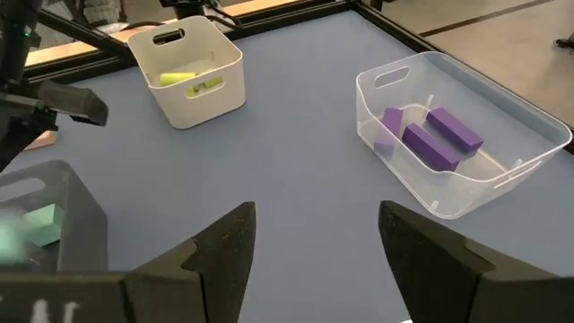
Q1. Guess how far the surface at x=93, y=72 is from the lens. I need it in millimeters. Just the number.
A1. 542

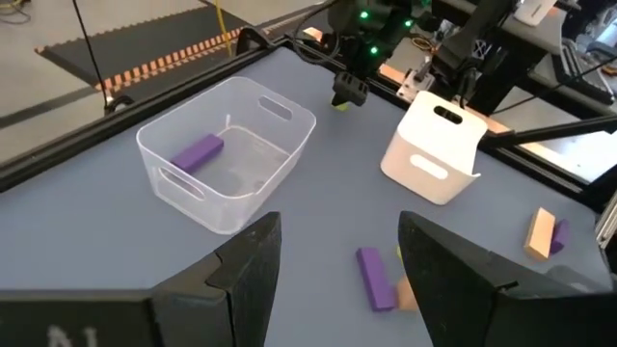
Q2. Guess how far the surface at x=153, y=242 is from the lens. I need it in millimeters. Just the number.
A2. 328

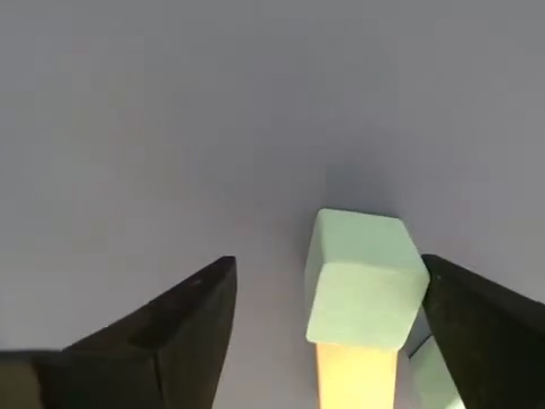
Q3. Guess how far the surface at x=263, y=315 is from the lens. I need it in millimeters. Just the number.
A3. 143

